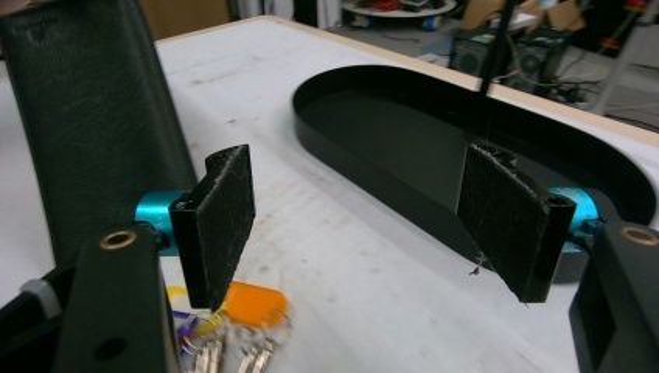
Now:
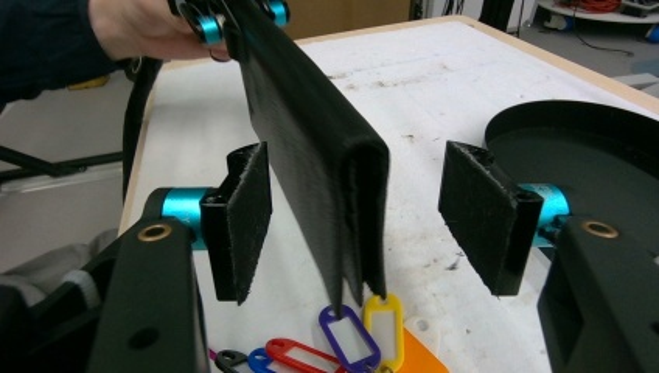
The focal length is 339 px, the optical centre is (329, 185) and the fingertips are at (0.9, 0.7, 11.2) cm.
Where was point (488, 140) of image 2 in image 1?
[299, 110]
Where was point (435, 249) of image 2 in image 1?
[267, 206]
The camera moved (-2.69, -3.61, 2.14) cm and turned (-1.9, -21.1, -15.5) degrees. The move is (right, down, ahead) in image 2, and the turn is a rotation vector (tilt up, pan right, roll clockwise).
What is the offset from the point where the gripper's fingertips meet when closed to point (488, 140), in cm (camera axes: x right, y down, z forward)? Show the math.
Match in image 1: (299, 110)
Lens distortion: small
Without the rotation = (299, 110) rotated by (1.9, 21.1, 15.5) degrees = (450, 106)
Parallax in x = 450 − 488 = -38 px
Pixels from centre = 450 − 329 = 121 px
Depth = (focal length × move right − pixels from centre × move ahead) / parallax = (339 × (-2.69) − 121 × 2.14) / (-38) = (-911.91 − 258.94) / (-38) = -1170.85 / (-38) = 30.8 cm
Right of the camera ≈ 14.6 cm
Down from the camera ≈ -4.1 cm
From the fingertips = (right, down, depth) − fingertips = (14.6, -4.1, 30.8) − (0.9, 0.7, 11.2) = (13.7, -4.8, 19.6) cm
Would the fingertips close on that exact spot? no
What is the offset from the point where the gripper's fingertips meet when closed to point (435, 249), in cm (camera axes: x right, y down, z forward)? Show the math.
Match in image 1: (267, 206)
Lens distortion: small
Without the rotation = (267, 206) rotated by (1.9, 21.1, 15.5) degrees = (390, 194)
Parallax in y = 194 − 249 = -55 px
Pixels from centre = 194 − 185 = 9 px
Depth = (focal length × move down − pixels from centre × move ahead) / parallax = (339 × (-3.61) − 9 × 2.14) / (-55) = (-1223.79 − 19.26) / (-55) = -1243.05 / (-55) = 22.6 cm
Right of the camera = (x − centre x) × depth / focal length = (435 − 329) × 22.6 / 339 = 7.1 cm
Down from the camera = (y − centre y) × depth / focal length = (249 − 185) × 22.6 / 339 = 4.3 cm
From the fingertips = (right, down, depth) − fingertips = (7.1, 4.3, 22.6) − (0.9, 0.7, 11.2) = (6.2, 3.6, 11.4) cm
Would the fingertips close on that exact spot? no
